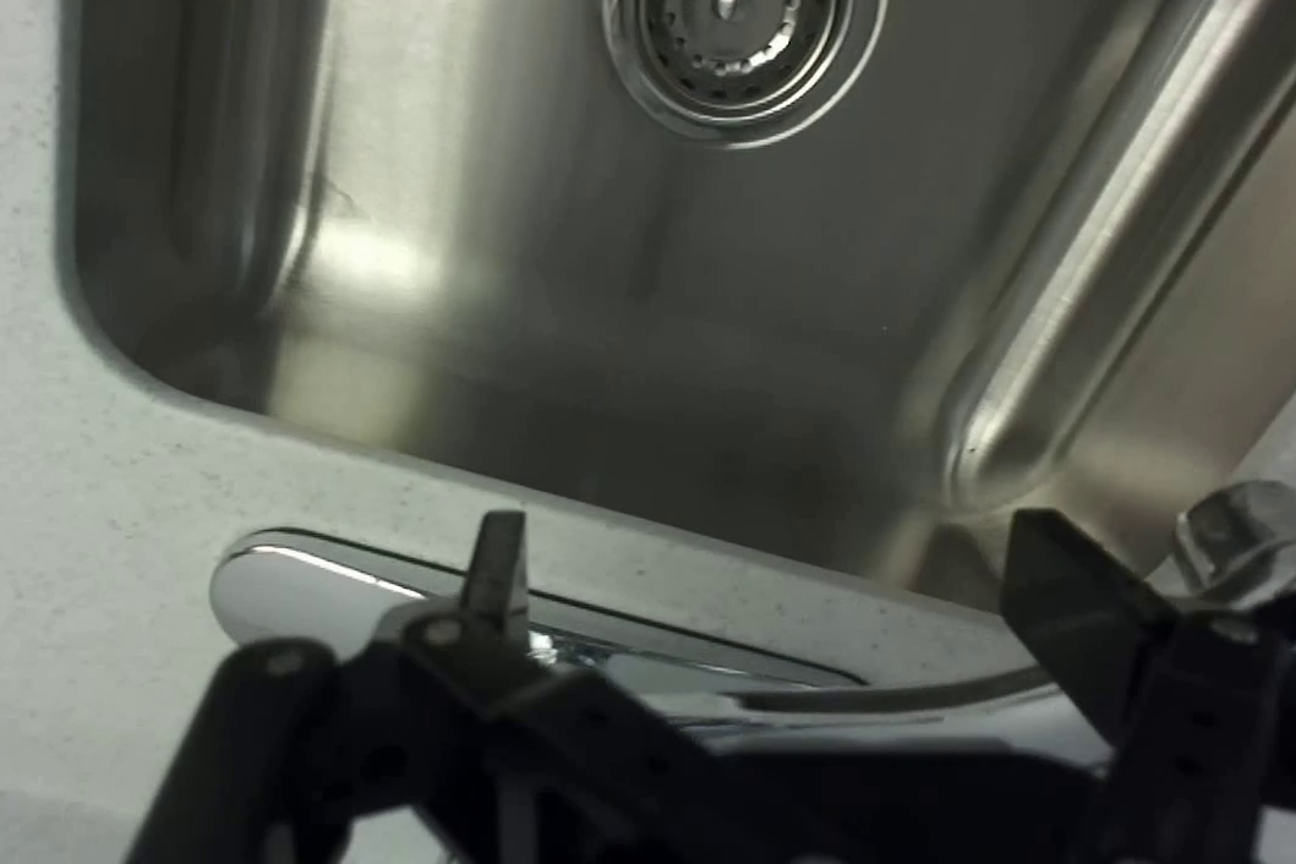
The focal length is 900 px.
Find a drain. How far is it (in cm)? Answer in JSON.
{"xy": [741, 54], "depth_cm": 38.8}
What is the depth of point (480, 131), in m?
0.40
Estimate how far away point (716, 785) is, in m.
0.08
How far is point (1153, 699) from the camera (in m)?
0.09
